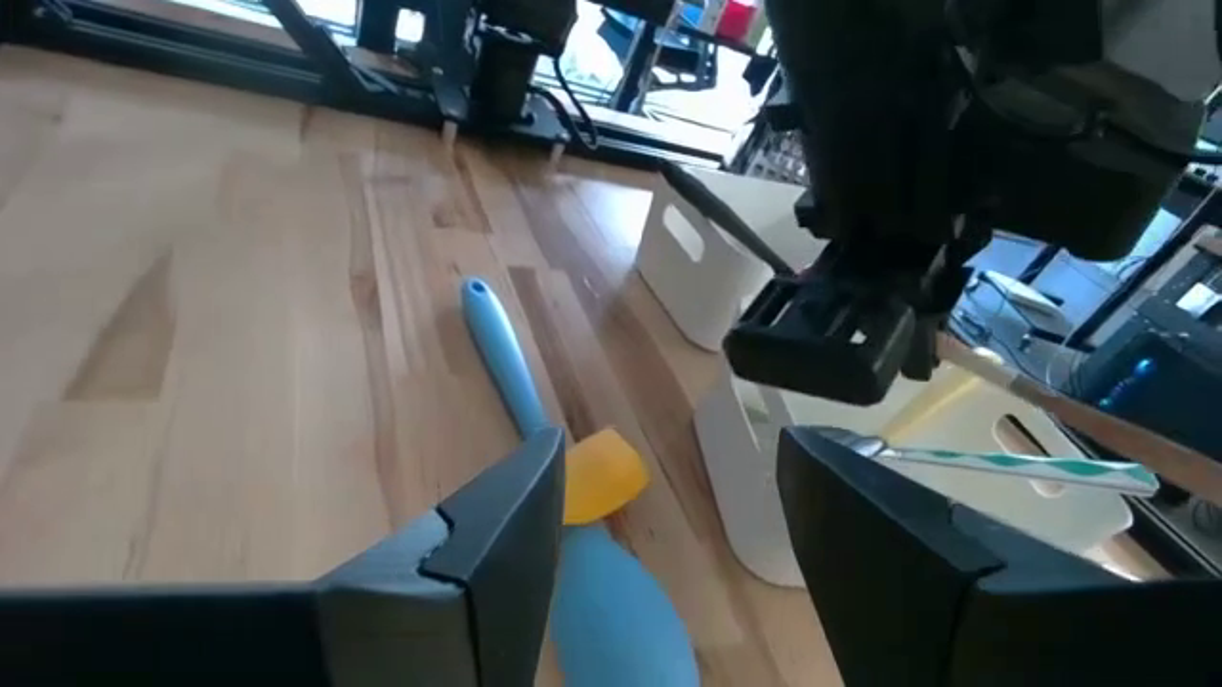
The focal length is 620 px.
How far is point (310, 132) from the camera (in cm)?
48.7
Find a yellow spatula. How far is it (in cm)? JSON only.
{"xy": [602, 474], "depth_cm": 28.9}
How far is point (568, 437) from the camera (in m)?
0.326
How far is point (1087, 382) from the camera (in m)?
2.624
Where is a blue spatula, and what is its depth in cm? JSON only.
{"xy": [512, 384], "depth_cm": 32.8}
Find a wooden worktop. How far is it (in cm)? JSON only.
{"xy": [212, 308], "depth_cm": 30.9}
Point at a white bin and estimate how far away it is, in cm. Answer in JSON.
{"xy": [736, 449], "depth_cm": 31.1}
